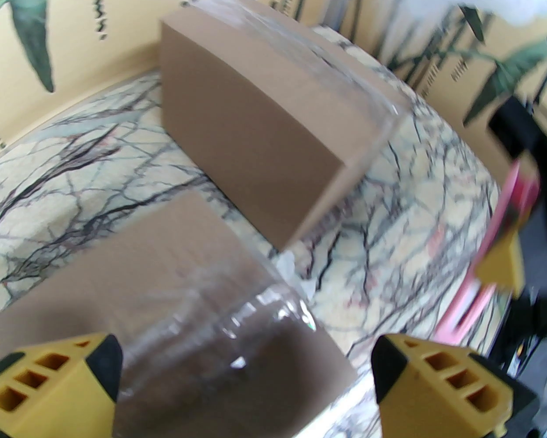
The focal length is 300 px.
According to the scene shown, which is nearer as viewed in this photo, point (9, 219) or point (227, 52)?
point (227, 52)

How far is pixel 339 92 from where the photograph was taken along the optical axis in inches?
7.78

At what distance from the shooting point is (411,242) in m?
0.370

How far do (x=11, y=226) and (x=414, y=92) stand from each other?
78.1cm

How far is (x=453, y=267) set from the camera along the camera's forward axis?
37.0 centimetres

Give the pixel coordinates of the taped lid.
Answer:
(168, 274)

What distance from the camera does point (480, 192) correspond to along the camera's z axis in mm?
466

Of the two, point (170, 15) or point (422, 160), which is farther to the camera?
point (422, 160)

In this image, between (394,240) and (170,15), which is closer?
(170,15)

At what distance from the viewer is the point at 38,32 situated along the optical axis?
22.1cm

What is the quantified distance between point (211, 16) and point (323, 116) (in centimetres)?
15.3

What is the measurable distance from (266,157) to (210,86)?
7.9 centimetres

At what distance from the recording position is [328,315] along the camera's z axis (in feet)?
0.994

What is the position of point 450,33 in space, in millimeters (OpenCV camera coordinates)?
(403, -396, 439)

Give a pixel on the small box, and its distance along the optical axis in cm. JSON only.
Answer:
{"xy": [264, 125], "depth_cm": 21.1}

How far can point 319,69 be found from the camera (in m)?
0.205

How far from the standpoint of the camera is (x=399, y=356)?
0.255 ft

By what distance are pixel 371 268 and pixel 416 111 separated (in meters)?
0.377

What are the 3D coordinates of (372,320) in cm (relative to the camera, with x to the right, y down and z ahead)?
(11.6, 11.7, 31.0)
